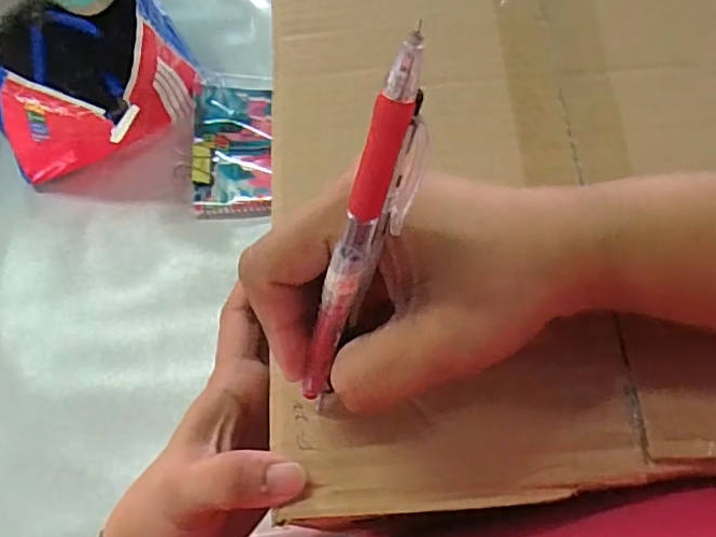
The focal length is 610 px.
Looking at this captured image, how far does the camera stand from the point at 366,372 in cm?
19.0

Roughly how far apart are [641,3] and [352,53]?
15.6 centimetres

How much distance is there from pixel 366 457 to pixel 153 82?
0.46m

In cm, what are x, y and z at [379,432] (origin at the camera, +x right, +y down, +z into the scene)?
(0.8, 6.4, 23.9)

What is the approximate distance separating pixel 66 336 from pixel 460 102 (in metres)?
0.44

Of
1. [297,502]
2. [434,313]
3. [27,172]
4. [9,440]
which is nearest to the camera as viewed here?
[434,313]

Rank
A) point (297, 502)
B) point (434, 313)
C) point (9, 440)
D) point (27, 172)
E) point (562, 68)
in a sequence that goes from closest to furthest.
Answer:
point (434, 313)
point (297, 502)
point (562, 68)
point (9, 440)
point (27, 172)

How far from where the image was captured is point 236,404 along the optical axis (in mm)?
267

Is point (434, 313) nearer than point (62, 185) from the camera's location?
Yes

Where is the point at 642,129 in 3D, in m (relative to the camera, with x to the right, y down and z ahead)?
(0.134, -0.065, 0.289)

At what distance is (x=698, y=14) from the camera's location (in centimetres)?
32.4

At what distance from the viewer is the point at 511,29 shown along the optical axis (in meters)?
0.32

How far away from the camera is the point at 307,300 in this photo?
0.20 meters

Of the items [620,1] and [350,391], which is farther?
[620,1]

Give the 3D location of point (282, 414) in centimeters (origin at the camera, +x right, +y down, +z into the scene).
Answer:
(-3.0, 5.9, 24.5)

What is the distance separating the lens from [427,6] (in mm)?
327

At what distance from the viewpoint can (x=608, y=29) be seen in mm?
317

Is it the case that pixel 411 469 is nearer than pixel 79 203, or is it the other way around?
pixel 411 469

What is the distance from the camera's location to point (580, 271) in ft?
0.66

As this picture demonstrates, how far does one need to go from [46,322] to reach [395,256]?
0.49m

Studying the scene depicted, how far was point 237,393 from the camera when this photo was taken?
26.8cm

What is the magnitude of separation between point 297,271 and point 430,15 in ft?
0.65

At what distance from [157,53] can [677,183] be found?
50.2cm
